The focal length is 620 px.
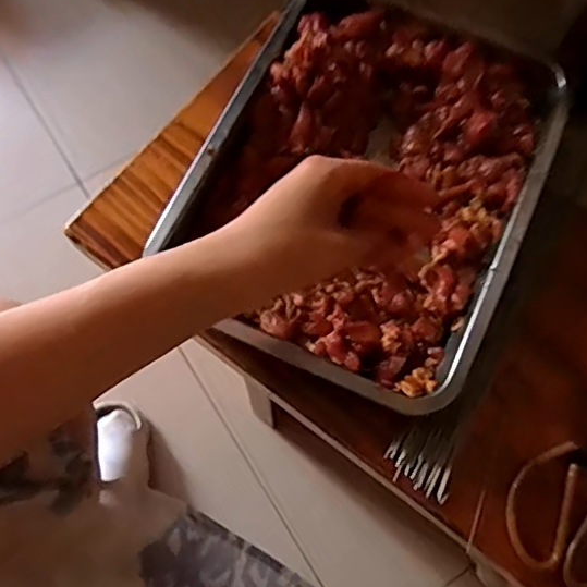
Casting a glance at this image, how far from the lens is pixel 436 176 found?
530 mm

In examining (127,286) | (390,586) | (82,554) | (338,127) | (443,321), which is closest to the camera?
(127,286)

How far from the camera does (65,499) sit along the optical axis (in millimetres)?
411

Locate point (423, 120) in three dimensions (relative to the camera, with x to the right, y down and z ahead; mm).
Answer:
(116, -154, 550)

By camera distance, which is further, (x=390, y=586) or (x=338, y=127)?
(x=390, y=586)

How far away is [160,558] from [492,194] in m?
0.399

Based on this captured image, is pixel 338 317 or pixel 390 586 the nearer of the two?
pixel 338 317

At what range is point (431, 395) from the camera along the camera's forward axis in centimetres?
44.8

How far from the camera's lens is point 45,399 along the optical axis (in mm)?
340

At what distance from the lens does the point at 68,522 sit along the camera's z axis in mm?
417

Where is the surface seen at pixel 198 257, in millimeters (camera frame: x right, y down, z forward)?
(-50, -19, 331)

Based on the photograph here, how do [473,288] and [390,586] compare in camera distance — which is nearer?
[473,288]

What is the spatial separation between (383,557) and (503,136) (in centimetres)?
60.3

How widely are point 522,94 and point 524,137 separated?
57 mm

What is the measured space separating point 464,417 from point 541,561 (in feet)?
0.384

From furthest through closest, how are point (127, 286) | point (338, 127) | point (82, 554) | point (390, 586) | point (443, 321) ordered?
1. point (390, 586)
2. point (338, 127)
3. point (443, 321)
4. point (82, 554)
5. point (127, 286)

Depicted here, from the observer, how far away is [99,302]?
0.328m

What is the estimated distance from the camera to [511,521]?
450 millimetres

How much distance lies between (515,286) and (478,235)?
59mm

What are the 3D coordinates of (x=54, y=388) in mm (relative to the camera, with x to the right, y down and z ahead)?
(-129, 52, 340)

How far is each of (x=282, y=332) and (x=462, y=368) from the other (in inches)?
5.57

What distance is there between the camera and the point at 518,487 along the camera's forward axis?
45.6cm

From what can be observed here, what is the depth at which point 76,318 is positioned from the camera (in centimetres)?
32.7
